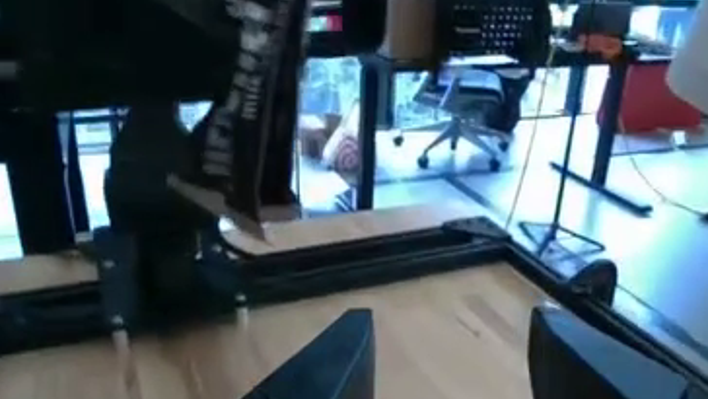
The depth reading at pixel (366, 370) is 90 millimeters.
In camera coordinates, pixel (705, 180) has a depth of 3669 millimeters.
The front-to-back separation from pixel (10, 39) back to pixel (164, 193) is 368 millimeters.
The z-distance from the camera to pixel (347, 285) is 661 millimeters.
